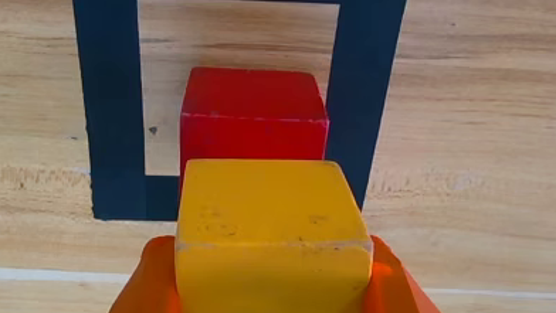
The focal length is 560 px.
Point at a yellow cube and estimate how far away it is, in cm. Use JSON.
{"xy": [275, 244], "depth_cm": 11.3}
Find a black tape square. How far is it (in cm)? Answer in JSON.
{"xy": [114, 85], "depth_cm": 18.5}
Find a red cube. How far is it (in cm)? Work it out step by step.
Position in the image: (253, 115)
Opposite edges: (180, 128), (328, 128)
Span in pixels = 328 - 180 = 148 px
Real span ≈ 3.9 cm
Distance from the camera = focal length · real span / span in pixels = 560 · 3.9 / 148 = 14.8 cm
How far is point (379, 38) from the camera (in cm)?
17.5
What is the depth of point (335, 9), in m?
0.171
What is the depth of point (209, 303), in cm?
12.0
